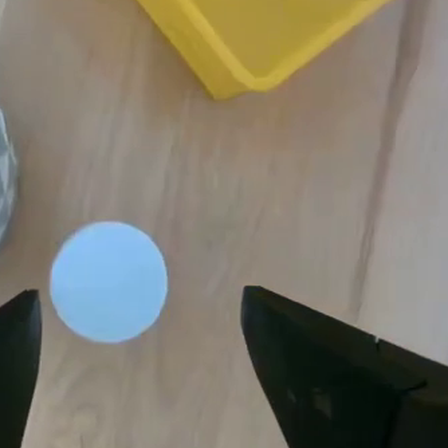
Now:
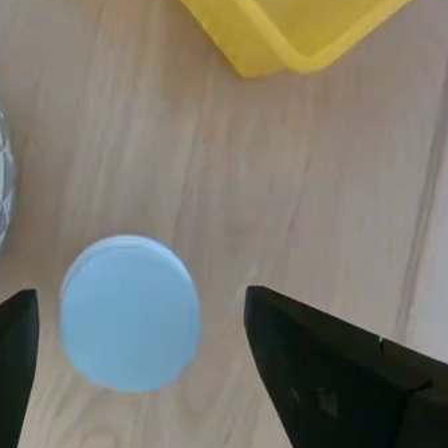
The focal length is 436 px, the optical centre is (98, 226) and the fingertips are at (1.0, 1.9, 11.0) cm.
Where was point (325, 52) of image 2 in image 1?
[275, 74]
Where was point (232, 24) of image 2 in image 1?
[201, 51]
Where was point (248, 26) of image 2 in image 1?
[211, 52]
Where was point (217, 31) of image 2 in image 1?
[191, 57]
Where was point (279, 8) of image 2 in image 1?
[237, 38]
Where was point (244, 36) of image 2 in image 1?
[210, 61]
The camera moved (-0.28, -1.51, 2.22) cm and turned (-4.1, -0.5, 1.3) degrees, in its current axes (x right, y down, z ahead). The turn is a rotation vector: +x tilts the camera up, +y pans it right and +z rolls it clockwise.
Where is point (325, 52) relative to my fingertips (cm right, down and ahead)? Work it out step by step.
Match in image 1: (275, 74)
Lens distortion: small
Without the rotation = (275, 74) rotated by (4.1, 0.5, -1.3) degrees = (281, 33)
Parallax in x = 281 − 325 = -44 px
Pixels from centre = 281 − 98 = 183 px
Depth = (focal length × move right − pixels from centre × move ahead) / parallax = (436 × (-0.28) − 183 × 2.22) / (-44) = (-122.08 − 406.26) / (-44) = -528.34 / (-44) = 12.0 cm
Right of the camera = (x − centre x) × depth / focal length = (325 − 98) × 12.0 / 436 = 6.2 cm
Down from the camera = (y − centre y) × depth / focal length = (52 − 226) × 12.0 / 436 = -4.8 cm
Offset = (right, down, depth) − fingertips = (6.2, -4.8, 12.0) − (1.0, 1.9, 11.0) = (5.2, -6.7, 1.0) cm
Would the fingertips close on that exact spot? no
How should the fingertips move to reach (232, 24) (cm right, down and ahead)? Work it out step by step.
Match in image 1: (201, 51)
Lens distortion: small
Without the rotation = (201, 51) rotated by (4.1, 0.5, -1.3) degrees = (204, 11)
Parallax in x = 204 − 232 = -28 px
Pixels from centre = 204 − 98 = 106 px
Depth = (focal length × move right − pixels from centre × move ahead) / parallax = (436 × (-0.28) − 106 × 2.22) / (-28) = (-122.08 − 235.32) / (-28) = -357.4 / (-28) = 12.8 cm
Right of the camera = (x − centre x) × depth / focal length = (232 − 98) × 12.8 / 436 = 3.9 cm
Down from the camera = (y − centre y) × depth / focal length = (24 − 226) × 12.8 / 436 = -5.9 cm
Offset = (right, down, depth) − fingertips = (3.9, -5.9, 12.8) − (1.0, 1.9, 11.0) = (2.9, -7.8, 1.8) cm
Would the fingertips close on that exact spot? no
